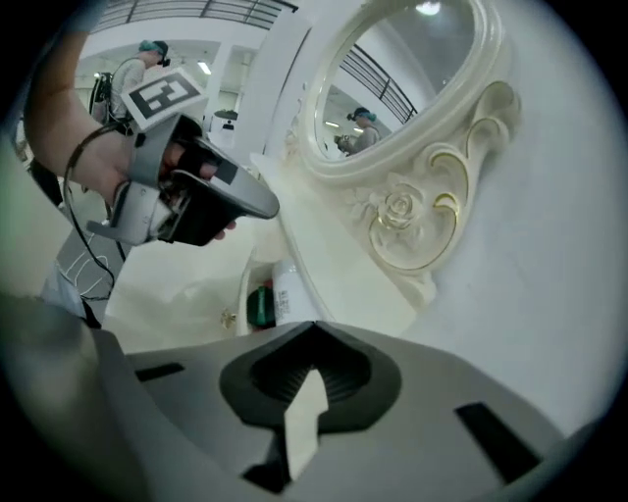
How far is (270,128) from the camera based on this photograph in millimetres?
924

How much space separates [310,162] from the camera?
1.183ft

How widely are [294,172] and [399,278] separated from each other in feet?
1.463

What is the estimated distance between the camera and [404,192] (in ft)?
0.567

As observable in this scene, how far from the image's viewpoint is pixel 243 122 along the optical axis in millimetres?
816

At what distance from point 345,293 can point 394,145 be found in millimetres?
217

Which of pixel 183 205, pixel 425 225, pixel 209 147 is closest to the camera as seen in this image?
pixel 209 147

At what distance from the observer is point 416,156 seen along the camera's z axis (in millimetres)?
158

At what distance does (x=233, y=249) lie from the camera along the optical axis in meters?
0.263

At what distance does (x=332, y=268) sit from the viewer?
0.624 ft

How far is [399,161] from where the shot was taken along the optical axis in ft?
0.582

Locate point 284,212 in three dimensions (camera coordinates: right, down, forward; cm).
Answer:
(-5.2, -6.0, 25.5)

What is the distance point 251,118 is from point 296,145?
31.10 inches

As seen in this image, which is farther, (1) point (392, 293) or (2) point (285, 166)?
(2) point (285, 166)

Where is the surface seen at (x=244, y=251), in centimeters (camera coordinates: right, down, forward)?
(-13.2, 1.0, 26.9)

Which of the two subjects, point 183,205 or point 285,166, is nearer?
point 183,205

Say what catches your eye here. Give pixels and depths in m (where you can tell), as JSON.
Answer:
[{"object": "white container", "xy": [287, 290], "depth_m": 0.163}, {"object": "open drawer", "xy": [245, 288]}]

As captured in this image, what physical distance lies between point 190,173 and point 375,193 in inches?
9.77
